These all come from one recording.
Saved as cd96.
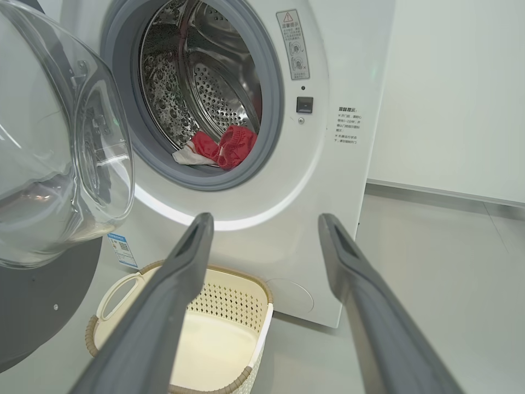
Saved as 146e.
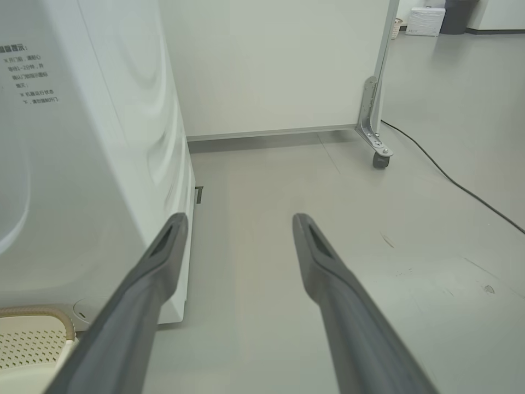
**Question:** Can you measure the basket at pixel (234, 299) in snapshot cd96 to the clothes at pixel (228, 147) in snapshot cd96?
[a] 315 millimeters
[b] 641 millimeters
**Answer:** [a] 315 millimeters

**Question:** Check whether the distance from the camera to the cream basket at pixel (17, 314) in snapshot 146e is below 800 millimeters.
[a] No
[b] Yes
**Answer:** [b] Yes

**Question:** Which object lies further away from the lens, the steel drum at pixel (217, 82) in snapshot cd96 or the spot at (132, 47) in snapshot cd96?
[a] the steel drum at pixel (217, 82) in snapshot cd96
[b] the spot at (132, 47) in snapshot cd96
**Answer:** [a] the steel drum at pixel (217, 82) in snapshot cd96

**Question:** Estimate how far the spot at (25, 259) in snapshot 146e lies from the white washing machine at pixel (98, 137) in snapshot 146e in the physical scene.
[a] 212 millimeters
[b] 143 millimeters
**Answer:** [a] 212 millimeters

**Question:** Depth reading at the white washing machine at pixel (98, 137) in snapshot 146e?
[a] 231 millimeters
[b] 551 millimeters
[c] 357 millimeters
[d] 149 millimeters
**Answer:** [a] 231 millimeters

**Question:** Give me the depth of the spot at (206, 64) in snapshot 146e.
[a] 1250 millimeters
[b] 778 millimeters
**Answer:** [b] 778 millimeters

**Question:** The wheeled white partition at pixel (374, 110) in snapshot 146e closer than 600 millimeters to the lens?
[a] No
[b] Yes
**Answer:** [a] No

